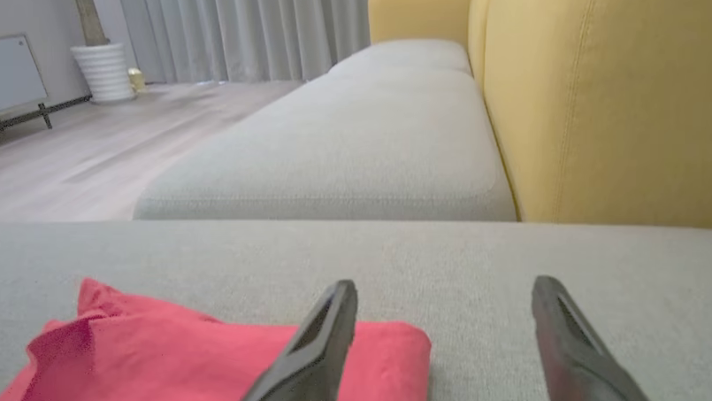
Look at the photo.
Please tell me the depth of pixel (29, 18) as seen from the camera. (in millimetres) Depth: 3140 millimetres.
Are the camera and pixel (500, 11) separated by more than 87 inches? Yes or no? no
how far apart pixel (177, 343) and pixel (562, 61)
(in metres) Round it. The distance is about 0.46 metres.
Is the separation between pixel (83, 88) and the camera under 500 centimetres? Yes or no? yes
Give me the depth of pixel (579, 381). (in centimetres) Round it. 7 centimetres, roughly.
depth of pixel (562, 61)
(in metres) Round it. Estimated at 0.47 metres.
